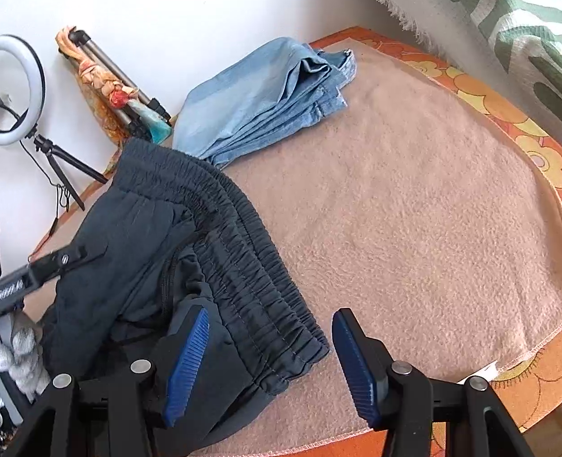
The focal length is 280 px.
Prompt: Need to know if the surface at 222,50 is further from the camera than the surface at 297,434.
A) Yes
B) No
Response: A

Prompt: Between the surface at 301,188 and the surface at 386,186, which is nearer the lens?
A) the surface at 301,188
B) the surface at 386,186
Response: B

Prompt: I'm wondering how far the surface at 301,188 is from the surface at 247,352.
A) 15 cm
B) 9 cm
Response: A

Prompt: Of the surface at 247,352 and the surface at 387,225, which has the smaller depth?
A) the surface at 387,225
B) the surface at 247,352
Response: B

Prompt: Tell me the distance from the viewpoint to the surface at 137,272.
A) 19 cm
B) 33 cm
Response: A

Prompt: Find the distance between the surface at 137,272 and the surface at 387,225.
A) 8 cm
B) 5 cm
C) 12 cm
D) 19 cm
Response: D

